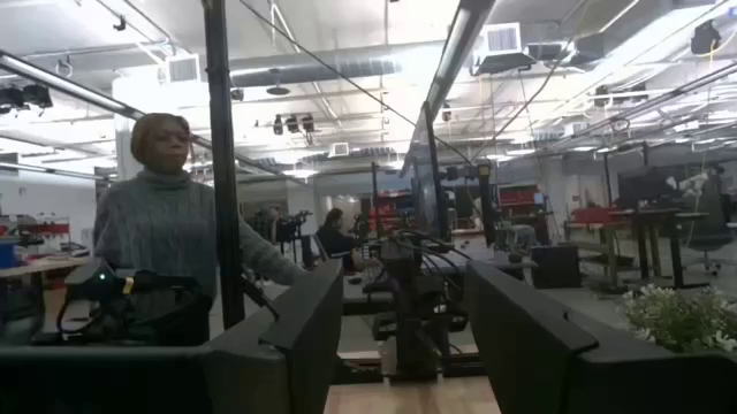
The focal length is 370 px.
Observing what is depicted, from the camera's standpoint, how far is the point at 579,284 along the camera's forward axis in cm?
477.0

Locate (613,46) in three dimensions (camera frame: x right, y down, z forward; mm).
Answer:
(2444, -1633, 3699)

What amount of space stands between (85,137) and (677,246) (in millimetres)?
7344

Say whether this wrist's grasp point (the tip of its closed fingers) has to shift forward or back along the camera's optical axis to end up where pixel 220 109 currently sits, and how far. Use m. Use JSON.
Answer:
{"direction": "forward", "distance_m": 0.668}

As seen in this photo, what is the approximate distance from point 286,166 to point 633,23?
4.118m

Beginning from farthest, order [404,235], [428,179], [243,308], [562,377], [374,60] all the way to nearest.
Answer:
[374,60] > [428,179] > [243,308] > [404,235] > [562,377]

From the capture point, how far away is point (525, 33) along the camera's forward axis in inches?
136.18

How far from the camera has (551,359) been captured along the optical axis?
65 millimetres

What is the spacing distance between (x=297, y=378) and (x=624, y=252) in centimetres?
546.0

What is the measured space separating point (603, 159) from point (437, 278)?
490.5 cm

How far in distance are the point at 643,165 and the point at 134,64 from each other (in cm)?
570.4

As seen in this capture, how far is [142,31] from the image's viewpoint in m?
3.012

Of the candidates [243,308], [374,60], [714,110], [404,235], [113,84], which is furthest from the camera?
[714,110]

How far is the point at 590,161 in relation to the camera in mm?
4646

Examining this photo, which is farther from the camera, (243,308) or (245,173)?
(245,173)

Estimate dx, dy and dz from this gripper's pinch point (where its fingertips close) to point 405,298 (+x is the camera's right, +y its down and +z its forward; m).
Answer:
(0.055, 0.143, 0.562)

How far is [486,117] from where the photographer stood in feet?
15.794

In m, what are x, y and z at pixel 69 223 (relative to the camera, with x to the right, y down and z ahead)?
(-3.738, 0.182, 4.594)

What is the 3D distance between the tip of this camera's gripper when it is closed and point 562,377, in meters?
0.053

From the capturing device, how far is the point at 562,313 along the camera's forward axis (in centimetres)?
7.1

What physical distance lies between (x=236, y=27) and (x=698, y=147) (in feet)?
17.052

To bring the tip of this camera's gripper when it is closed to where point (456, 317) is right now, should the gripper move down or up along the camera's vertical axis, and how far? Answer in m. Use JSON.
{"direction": "down", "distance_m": 0.183}

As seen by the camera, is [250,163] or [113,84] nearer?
[113,84]

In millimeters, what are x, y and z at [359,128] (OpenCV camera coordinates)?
(-131, -1092, 5033)

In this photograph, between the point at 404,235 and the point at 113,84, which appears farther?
the point at 113,84

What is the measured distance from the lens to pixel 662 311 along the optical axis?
43.3 centimetres

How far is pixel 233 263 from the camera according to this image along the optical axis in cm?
77.3
